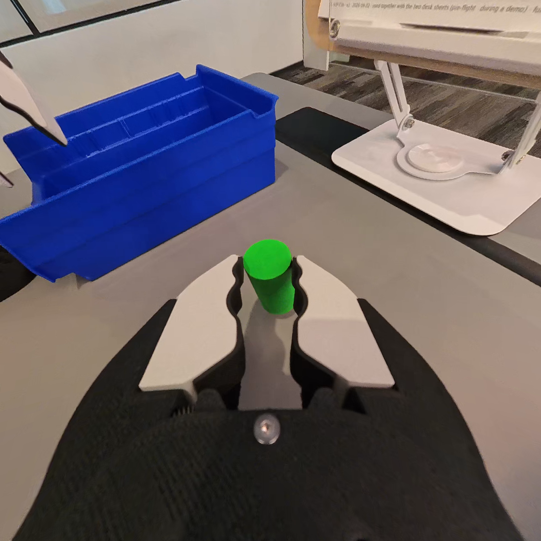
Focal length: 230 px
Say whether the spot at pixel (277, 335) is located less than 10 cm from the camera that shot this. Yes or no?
No.
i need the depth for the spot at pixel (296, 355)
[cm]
7.3 cm.
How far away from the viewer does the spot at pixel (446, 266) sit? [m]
0.215 m.
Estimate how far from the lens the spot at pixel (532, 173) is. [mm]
262 mm.
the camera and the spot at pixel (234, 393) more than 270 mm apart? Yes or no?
No.
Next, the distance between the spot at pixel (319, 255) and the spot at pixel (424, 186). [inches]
6.4 in.
